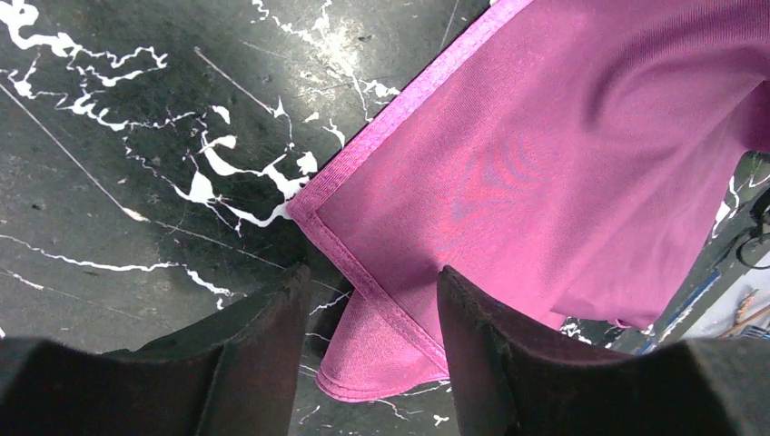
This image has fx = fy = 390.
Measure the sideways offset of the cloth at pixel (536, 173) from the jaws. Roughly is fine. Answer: Right by 0.07 m.
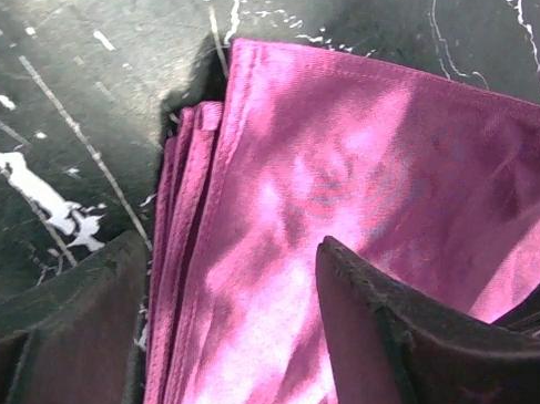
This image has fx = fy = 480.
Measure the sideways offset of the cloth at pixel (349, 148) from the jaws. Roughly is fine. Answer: Right by 0.05 m.
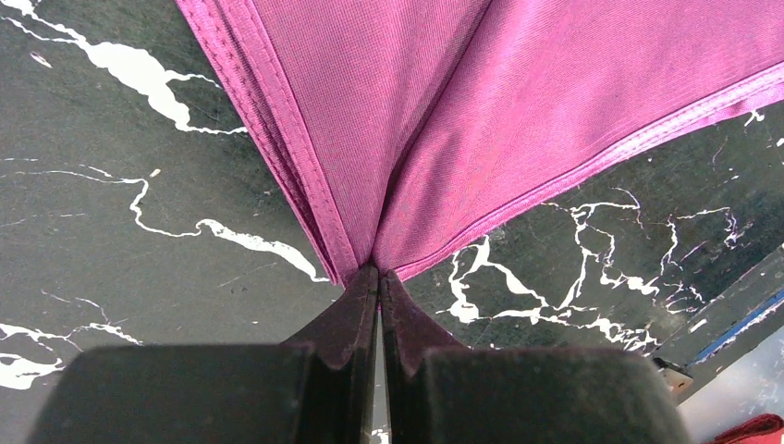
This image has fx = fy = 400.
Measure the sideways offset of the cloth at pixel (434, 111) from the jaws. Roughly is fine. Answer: Right by 0.02 m.
